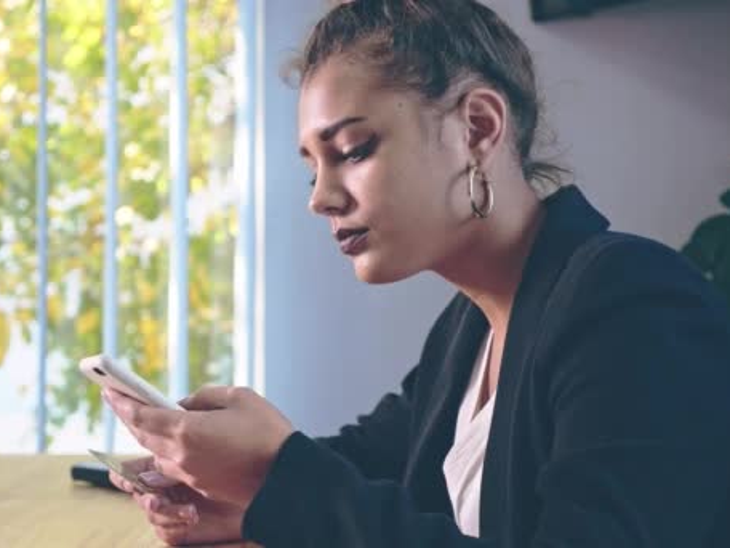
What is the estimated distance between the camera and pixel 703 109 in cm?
265

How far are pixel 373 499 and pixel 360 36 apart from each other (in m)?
0.50

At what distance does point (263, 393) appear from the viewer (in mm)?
2651

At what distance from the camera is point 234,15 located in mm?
2627

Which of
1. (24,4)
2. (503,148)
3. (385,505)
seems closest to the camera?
(385,505)

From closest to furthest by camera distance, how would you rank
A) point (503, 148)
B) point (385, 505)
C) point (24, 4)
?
1. point (385, 505)
2. point (503, 148)
3. point (24, 4)

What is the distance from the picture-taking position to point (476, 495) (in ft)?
4.24

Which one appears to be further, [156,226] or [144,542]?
[156,226]

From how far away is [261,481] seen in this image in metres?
1.03

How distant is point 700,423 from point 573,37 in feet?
5.78

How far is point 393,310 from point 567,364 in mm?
1601

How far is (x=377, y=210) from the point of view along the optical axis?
121cm

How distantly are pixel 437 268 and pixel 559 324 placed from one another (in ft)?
0.75

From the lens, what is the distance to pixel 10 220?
248cm

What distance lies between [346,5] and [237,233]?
132cm

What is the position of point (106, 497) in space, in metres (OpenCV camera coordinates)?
(-0.32, 0.28, 1.62)

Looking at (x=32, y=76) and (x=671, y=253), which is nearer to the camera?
(x=671, y=253)

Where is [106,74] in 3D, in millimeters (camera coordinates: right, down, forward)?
(-500, -386, 2509)

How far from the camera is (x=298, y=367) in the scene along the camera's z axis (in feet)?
8.65

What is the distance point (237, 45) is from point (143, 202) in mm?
374

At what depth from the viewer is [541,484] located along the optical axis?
99 cm

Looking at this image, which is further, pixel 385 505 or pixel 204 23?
pixel 204 23

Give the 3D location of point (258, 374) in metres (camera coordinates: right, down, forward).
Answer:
(-0.22, 0.20, 2.65)
